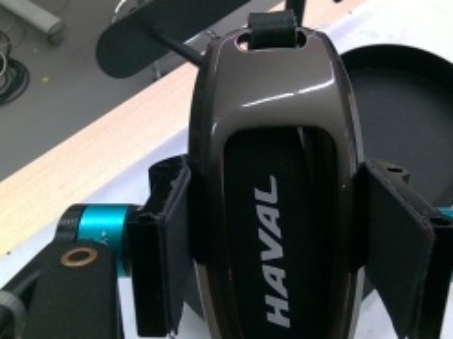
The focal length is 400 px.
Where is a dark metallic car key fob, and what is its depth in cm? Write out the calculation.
Position in the image: (276, 154)
Edge pixels: (193, 199), (354, 199)
Size in the image = 354 - 193 = 161 px
Actual size: about 3.4 cm
Distance = focal length * actual size / size in the image = 400 * 3.4 / 161 = 8.4 cm
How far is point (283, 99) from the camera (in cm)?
7.9
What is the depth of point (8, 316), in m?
0.062
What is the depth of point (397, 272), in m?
0.074
